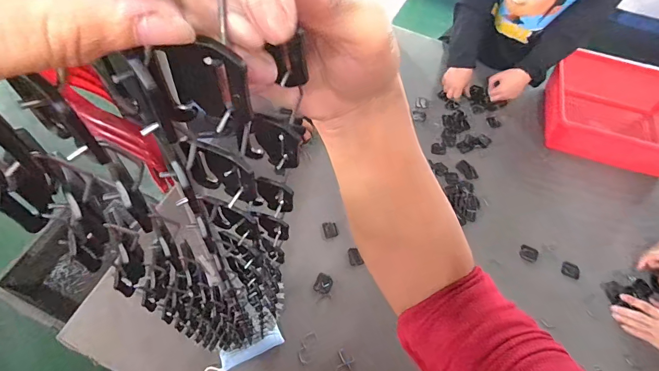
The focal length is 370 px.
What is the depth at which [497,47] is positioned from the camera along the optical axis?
1119mm

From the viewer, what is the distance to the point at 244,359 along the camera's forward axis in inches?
27.66

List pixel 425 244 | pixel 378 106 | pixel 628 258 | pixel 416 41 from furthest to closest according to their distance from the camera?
pixel 416 41
pixel 628 258
pixel 425 244
pixel 378 106

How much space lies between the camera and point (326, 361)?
0.74m

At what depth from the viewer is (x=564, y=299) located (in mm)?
865

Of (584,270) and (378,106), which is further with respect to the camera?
(584,270)

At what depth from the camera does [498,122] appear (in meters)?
1.10

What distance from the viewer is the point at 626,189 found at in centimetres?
104.8

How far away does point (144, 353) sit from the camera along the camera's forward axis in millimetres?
697

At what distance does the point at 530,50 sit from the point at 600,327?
73.8 centimetres

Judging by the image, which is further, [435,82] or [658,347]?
[435,82]

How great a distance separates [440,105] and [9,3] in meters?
1.14

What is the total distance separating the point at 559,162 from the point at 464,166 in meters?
0.31

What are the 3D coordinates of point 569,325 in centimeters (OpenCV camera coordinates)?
(53.9, 31.6, 83.6)

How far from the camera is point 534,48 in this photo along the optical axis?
1046mm

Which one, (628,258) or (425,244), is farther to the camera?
(628,258)

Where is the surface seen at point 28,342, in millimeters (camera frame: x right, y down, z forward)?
(-1057, 551, 1307)

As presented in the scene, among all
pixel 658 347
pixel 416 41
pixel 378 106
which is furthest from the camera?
pixel 416 41

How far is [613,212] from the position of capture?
40.90 inches

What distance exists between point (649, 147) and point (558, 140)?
0.21 metres

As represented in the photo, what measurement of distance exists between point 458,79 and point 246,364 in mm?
919

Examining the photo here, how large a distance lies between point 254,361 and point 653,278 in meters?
0.95

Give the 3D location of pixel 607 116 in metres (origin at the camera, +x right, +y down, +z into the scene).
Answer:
(0.953, -0.237, 1.273)
